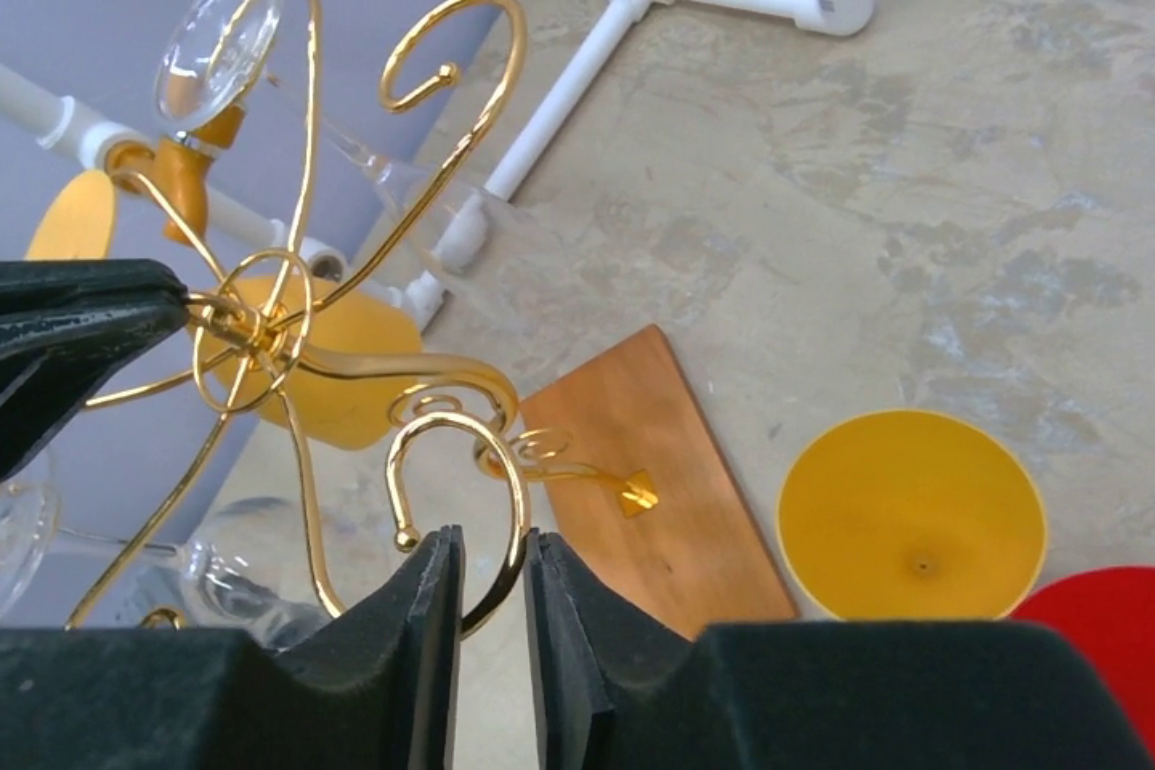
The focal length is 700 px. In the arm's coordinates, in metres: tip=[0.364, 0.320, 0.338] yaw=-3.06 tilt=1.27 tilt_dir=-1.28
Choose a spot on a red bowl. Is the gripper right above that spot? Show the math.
Red bowl: pixel (1109, 605)
Where the gripper would land: (810, 622)
Gap right in the image ~ 0.117 m
Gap up in the image ~ -0.011 m (measured in the arm's xy plane; from this camera angle, the point appears above the landing spot)
Image right, in the arm's axes = (cos(yaw), sin(yaw)) = (cos(-3.06), sin(-3.06)) = (-0.997, -0.082)
Image up, in the arm's axes = (-sin(yaw), cos(yaw)) = (0.082, -0.997)
Move = gap right * image right + gap up * image up = 0.117 * (-0.997, -0.082) + (-0.011) * (0.082, -0.997) = (-0.118, 0.001) m
Target = tip + move = (0.364, 0.320) + (-0.118, 0.001) = (0.246, 0.321) m
Distance to move = sqrt((-0.118)**2 + 0.001**2) = 0.118 m
Lined up (within 0.02 m)? 0.118 >= 0.02, so no
